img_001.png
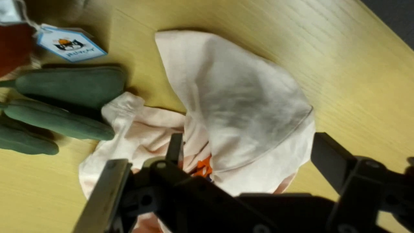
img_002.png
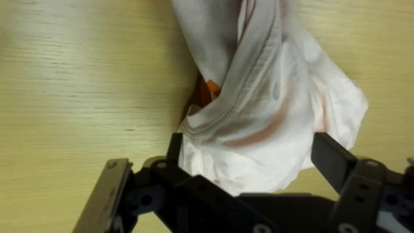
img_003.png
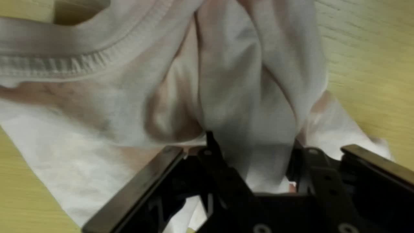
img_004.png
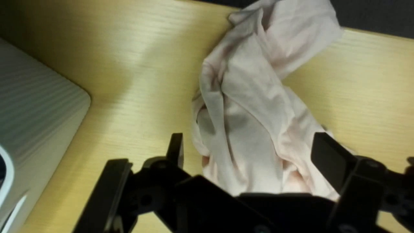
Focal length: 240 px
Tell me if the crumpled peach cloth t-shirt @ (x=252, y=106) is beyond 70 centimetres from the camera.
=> Nope.
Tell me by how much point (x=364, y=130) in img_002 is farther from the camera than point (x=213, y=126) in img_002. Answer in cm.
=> 16.3 centimetres.
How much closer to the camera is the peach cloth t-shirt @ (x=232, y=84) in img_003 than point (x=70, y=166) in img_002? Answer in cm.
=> 12.3 centimetres.
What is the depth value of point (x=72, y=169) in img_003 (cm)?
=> 17.4 centimetres.
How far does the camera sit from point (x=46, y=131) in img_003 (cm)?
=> 15.8 centimetres.
